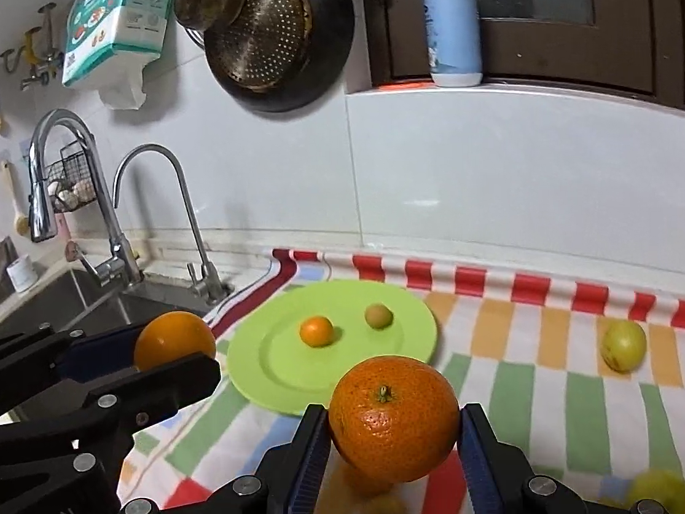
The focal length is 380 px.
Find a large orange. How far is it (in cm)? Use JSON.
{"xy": [393, 409], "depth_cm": 10.4}
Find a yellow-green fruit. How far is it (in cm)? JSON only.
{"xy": [625, 343], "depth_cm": 31.4}
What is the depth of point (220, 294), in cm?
54.3
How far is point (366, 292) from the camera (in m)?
0.462
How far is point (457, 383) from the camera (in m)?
0.345
